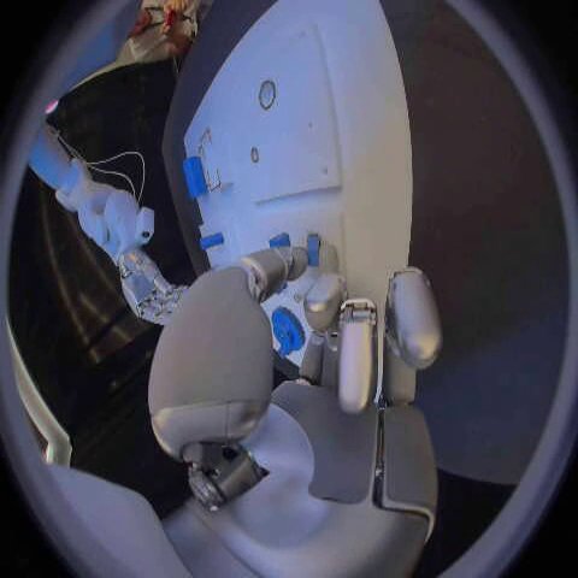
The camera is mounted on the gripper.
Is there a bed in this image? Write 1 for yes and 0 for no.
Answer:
0
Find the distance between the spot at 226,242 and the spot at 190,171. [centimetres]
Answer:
12 cm
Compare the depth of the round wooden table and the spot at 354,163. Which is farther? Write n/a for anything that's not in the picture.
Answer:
n/a
